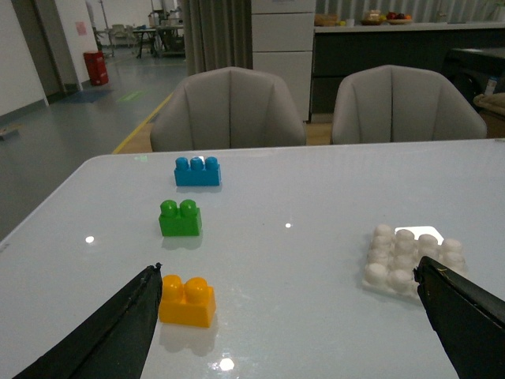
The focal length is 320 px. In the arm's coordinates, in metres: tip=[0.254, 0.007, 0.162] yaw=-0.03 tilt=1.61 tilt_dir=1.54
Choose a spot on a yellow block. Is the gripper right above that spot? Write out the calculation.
Yellow block: at (187, 300)
Going straight down, the gripper lands: below the image
Offset right in the image ≈ -0.080 m
Offset up in the image ≈ 0.187 m
Image right, in the arm's axes = (cos(yaw), sin(yaw)) = (cos(-0.03), sin(-0.03)) = (1.000, -0.030)
Image up, in the arm's axes = (-sin(yaw), cos(yaw)) = (0.030, 1.000)
Move = offset right × image right + offset up × image up = -0.080 × (1.000, -0.030) + 0.187 × (0.030, 1.000) = (-0.074, 0.189) m
New position = tip + move = (0.254, 0.007) + (-0.074, 0.189) = (0.180, 0.196) m
Length of the move = √((-0.074)² + 0.189²) = 0.203 m
Lined up (within 0.02 m)? 0.203 ≥ 0.02, so no
